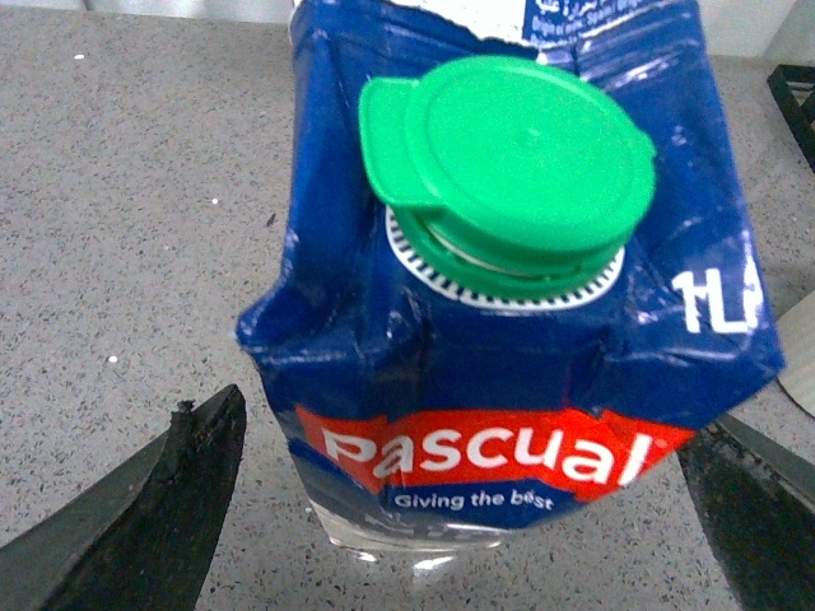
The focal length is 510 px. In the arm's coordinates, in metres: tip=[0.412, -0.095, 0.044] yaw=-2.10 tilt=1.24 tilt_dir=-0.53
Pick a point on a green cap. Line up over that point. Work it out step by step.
Green cap: at (513, 172)
Going straight down, the gripper lands at: (457, 405)
Offset right in the picture ~ -0.001 m
Offset up in the picture ~ -0.005 m, ignoring height (the point only appears above the landing spot because of the viewpoint)
Picture right, in the arm's axes = (cos(yaw), sin(yaw)) = (cos(-2.10), sin(-2.10)) = (-0.505, -0.863)
Picture up, in the arm's axes = (-sin(yaw), cos(yaw)) = (0.863, -0.505)
Move = offset right * picture right + offset up * picture up = -0.001 * (-0.505, -0.863) + (-0.005) * (0.863, -0.505) = (-0.004, 0.003) m
New position = tip + move = (0.412, -0.095) + (-0.004, 0.003) = (0.408, -0.092) m
Length of the move = sqrt((-0.004)**2 + 0.003**2) = 0.005 m
Lined up before the move (within 0.02 m)? 0.005 < 0.02, so yes
